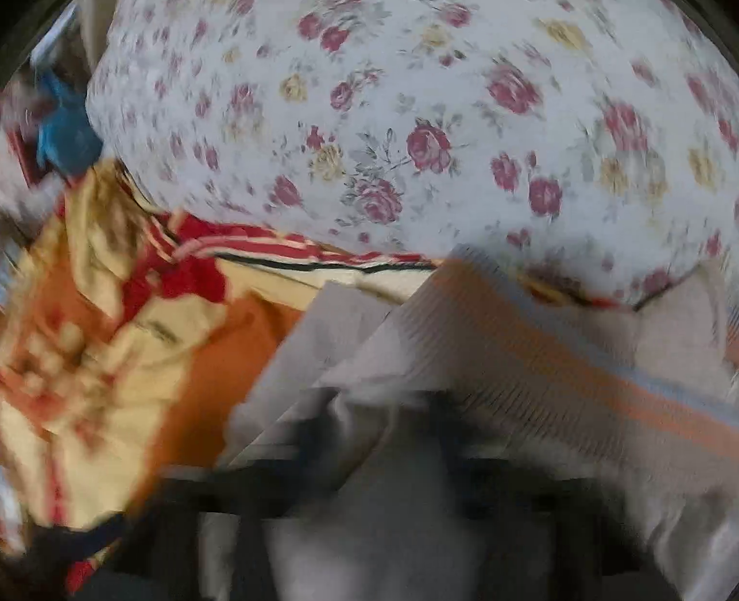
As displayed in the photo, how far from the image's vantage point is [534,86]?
0.11 meters

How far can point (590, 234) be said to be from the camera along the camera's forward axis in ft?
0.42

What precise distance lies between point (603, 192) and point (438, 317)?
11.6 centimetres

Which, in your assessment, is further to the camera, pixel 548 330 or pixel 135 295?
pixel 135 295

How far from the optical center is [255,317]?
188 mm

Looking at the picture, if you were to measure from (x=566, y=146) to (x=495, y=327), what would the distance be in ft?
0.34

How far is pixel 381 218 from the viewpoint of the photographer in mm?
186

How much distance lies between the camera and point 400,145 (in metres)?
0.15

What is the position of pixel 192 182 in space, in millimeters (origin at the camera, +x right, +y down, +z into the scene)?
(-179, -123, 247)

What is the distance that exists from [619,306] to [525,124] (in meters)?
0.12

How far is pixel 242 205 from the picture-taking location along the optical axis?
9.26 inches

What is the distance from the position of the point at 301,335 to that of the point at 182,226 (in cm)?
23.7

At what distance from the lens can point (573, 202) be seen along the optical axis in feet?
0.41

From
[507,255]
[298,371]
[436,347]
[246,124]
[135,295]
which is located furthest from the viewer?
[135,295]

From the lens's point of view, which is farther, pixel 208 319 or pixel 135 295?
pixel 135 295

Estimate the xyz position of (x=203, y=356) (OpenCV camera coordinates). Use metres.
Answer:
(-0.113, 0.036, 0.177)

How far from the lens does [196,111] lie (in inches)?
8.14

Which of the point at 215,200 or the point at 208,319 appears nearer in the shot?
the point at 208,319

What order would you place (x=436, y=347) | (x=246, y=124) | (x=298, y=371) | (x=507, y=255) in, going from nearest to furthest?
(x=436, y=347) < (x=298, y=371) < (x=507, y=255) < (x=246, y=124)

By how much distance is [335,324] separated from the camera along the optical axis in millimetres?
146

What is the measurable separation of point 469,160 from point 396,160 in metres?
0.04

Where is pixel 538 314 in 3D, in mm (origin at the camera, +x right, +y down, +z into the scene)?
(77, 5, 120)

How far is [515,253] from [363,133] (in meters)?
0.12
